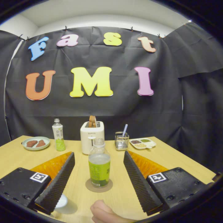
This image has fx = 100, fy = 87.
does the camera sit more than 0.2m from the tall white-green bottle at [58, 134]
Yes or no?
yes

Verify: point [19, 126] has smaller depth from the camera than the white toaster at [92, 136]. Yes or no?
no

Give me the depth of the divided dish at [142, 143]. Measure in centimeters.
Around 61.5cm.

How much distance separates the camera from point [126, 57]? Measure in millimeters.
782mm or so.

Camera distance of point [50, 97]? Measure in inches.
Estimated at 27.4in.

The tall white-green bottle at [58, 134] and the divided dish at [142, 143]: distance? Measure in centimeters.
It comes to 52.9cm.

